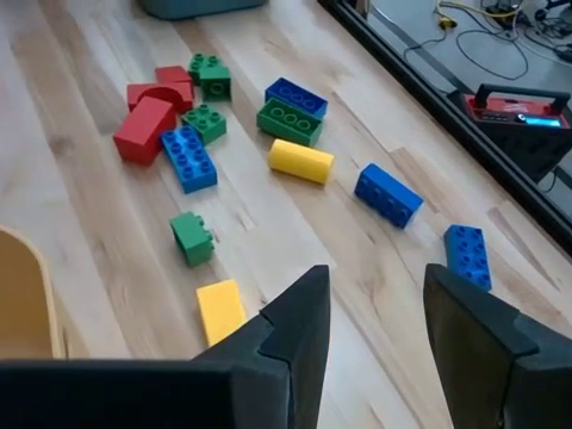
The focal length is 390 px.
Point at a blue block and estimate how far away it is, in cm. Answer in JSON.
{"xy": [381, 191], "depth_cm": 37.1}
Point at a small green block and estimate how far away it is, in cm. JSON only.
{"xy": [204, 118], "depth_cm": 39.3}
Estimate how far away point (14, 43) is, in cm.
42.9
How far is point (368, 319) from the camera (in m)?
0.327
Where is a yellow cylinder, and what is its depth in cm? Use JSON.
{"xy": [297, 160], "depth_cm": 38.0}
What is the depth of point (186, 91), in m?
0.398
